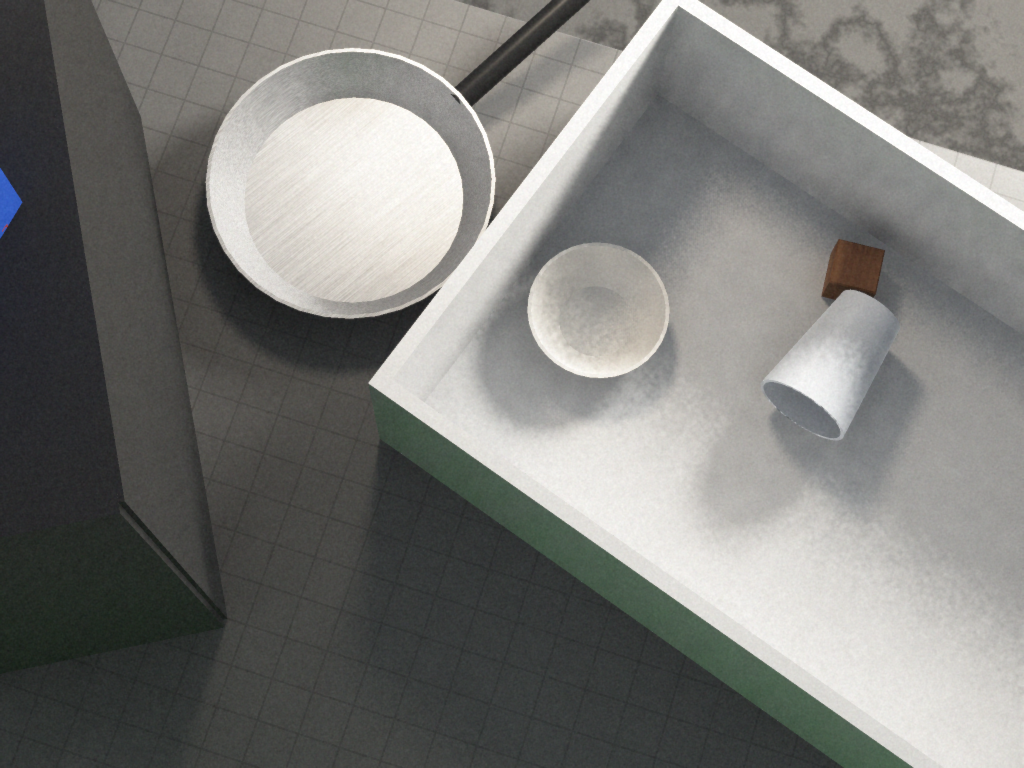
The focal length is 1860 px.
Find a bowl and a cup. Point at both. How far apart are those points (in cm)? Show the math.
Bowl: at (598, 310), depth ≈ 156.0 cm
Cup: at (833, 365), depth ≈ 147.7 cm
Difference across the image ≈ 18.8 cm
Depth difference = 156.0 - 147.7 = 8.3 cm
Straight-line distance = √(difference across the image² + depth difference²) = √(18.8² + 8.3²) = 20.6 cm
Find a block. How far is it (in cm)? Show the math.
Location: (852, 269)
Opposite edges: (827, 267), (878, 278)
Apparent size = √((878 - 827)² + (278 - 267)²) = 52 px
Actual size ≈ 4.3 cm
Depth = focal length × actual size / apparent size = 1860 × 4.3 / 52 = 153.8 cm
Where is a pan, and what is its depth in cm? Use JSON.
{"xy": [359, 175], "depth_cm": 159.1}
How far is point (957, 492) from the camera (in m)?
1.528
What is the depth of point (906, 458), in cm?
153.5
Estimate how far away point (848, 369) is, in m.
1.479
